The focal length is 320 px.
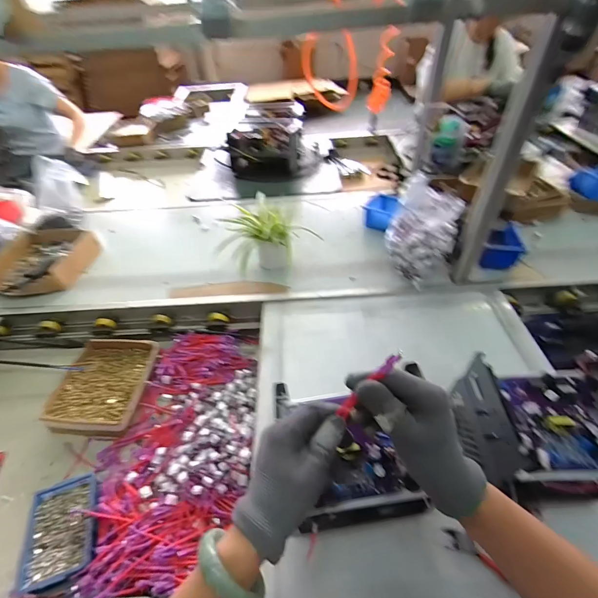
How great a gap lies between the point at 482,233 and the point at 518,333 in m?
0.236

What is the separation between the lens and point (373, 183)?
149.3 cm

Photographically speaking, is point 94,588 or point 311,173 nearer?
point 94,588

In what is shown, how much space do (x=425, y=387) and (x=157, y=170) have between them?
1.775 meters

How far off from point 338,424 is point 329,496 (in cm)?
14.6

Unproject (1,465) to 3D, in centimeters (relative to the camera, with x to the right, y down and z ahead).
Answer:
(-60.8, 34.0, 66.3)

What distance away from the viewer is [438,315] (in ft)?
2.564

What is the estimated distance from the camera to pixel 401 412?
291mm

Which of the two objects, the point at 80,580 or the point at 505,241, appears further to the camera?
the point at 505,241

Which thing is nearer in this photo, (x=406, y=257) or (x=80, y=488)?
(x=80, y=488)

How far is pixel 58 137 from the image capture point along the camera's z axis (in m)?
1.736

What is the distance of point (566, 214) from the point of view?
3.070ft

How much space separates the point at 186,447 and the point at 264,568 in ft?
0.880

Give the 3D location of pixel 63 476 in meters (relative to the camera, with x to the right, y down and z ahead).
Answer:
(-0.464, 0.351, 0.640)

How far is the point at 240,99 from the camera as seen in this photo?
7.687ft

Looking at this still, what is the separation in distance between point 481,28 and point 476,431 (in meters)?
1.656

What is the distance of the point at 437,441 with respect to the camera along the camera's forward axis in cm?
28.7

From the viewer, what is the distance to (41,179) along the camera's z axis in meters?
1.136

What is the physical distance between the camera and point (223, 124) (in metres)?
1.865

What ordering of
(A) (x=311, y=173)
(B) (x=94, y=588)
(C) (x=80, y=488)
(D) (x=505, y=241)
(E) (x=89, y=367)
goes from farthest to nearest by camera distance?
(A) (x=311, y=173) → (D) (x=505, y=241) → (E) (x=89, y=367) → (C) (x=80, y=488) → (B) (x=94, y=588)

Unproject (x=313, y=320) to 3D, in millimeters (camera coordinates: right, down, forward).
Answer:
(37, 53, 807)

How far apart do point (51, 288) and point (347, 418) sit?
925 millimetres

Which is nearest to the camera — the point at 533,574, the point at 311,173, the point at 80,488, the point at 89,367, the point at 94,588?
the point at 533,574
